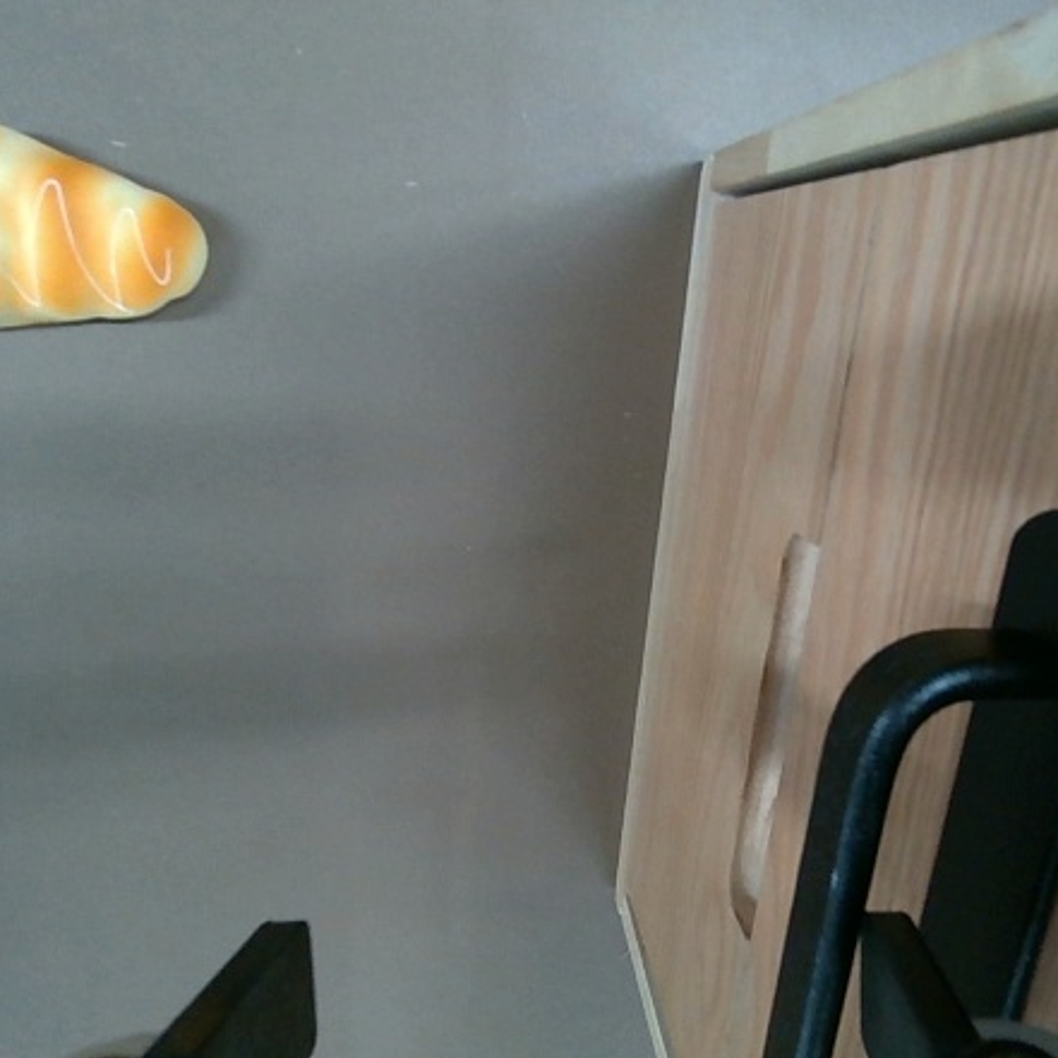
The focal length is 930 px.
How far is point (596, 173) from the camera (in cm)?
34.7
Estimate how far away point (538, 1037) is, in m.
0.479
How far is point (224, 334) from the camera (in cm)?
33.8
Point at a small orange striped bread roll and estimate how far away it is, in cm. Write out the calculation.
Position in the image: (27, 224)
Edge pixels: (41, 142), (41, 325)
Size in pixels = 325 - 142 = 183 px
True size ≈ 5.6 cm
Depth = focal length × true size / size in pixels = 930 × 5.6 / 183 = 28.5 cm
